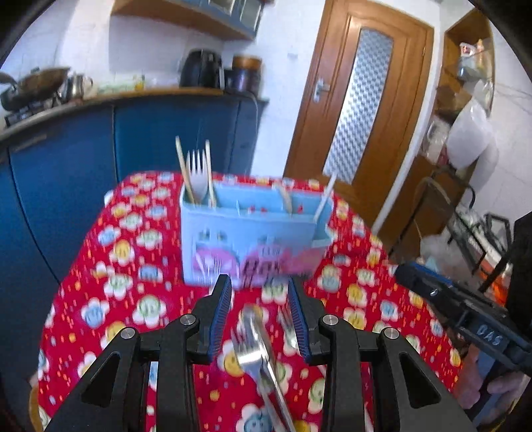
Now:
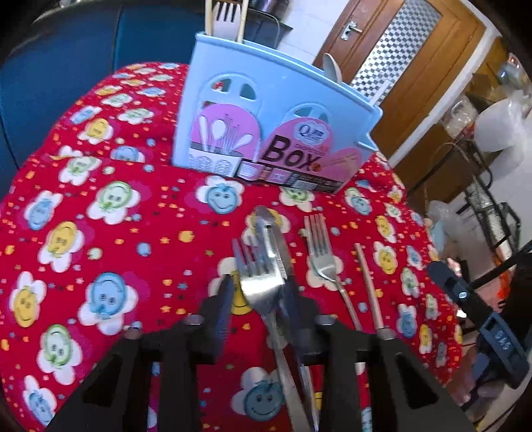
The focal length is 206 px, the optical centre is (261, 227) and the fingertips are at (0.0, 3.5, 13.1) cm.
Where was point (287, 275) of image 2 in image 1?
[267, 350]
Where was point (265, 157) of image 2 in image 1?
[244, 273]
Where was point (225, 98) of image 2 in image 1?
[209, 242]
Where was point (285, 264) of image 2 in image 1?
[265, 343]
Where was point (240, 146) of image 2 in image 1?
[225, 270]
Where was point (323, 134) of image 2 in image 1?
[280, 250]
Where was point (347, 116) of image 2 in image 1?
[294, 233]
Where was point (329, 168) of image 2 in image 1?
[294, 267]
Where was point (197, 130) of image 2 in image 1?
[196, 263]
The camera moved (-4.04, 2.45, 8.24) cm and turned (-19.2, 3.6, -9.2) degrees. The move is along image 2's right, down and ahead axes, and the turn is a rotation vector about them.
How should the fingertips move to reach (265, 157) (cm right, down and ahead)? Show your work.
Same point in image 1: (244, 273)
Lens distortion: too large to triangulate
Depth by eye ~ 16.0 cm
Right of the camera ~ 0.3 cm
Down from the camera ~ -5.7 cm
From the fingertips = (right, down, depth) - fingertips = (0.3, -5.7, 16.0) - (0.0, 3.5, 13.1) = (0.3, -9.2, 2.9) cm
Would the fingertips close on that exact spot? no
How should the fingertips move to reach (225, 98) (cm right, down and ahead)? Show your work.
Same point in image 1: (209, 242)
Lens distortion: too large to triangulate
Depth by eye ~ 11.6 cm
Right of the camera ~ -2.4 cm
Down from the camera ~ -8.6 cm
From the fingertips = (right, down, depth) - fingertips = (-2.4, -8.6, 11.6) - (0.0, 3.5, 13.1) = (-2.4, -12.1, -1.5) cm
Would the fingertips close on that exact spot? no
